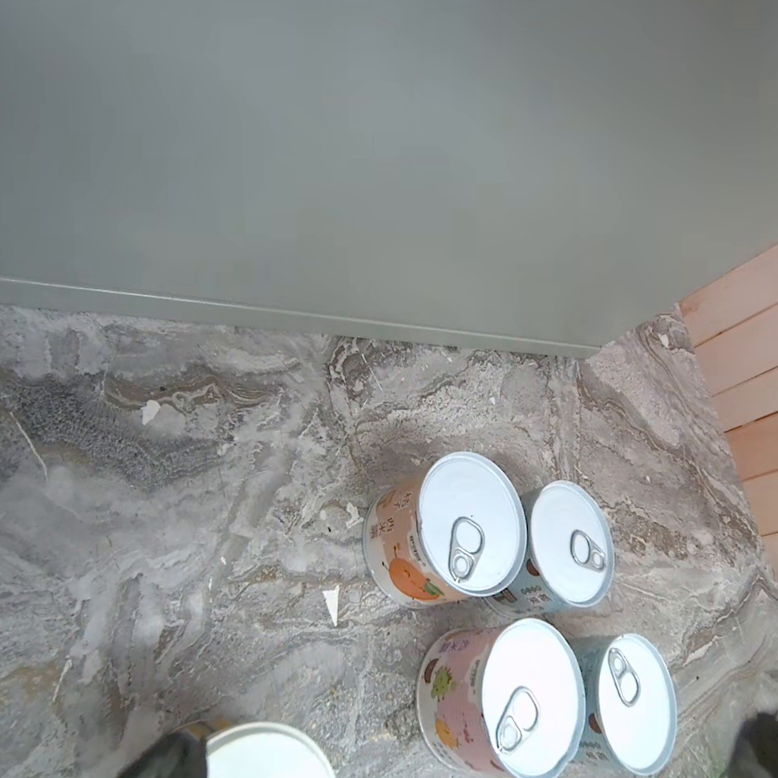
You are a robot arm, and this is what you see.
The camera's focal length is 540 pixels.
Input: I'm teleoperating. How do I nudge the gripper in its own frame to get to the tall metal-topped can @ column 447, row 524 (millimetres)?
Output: Measured from the fingertips in gripper coordinates, the tall metal-topped can @ column 447, row 524 lies 4 millimetres to the left, 75 millimetres down and 179 millimetres forward.
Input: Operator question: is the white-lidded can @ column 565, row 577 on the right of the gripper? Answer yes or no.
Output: Yes.
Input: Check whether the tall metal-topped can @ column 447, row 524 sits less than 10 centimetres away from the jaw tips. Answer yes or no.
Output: No.
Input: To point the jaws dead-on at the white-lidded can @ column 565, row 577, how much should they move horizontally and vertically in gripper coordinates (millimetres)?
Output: The sideways and vertical offset from the gripper's axis to the white-lidded can @ column 565, row 577 is 66 millimetres to the right and 125 millimetres down.
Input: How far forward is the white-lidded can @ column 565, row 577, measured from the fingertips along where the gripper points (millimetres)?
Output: The approach-axis offset between the TCP and the white-lidded can @ column 565, row 577 is 197 millimetres.
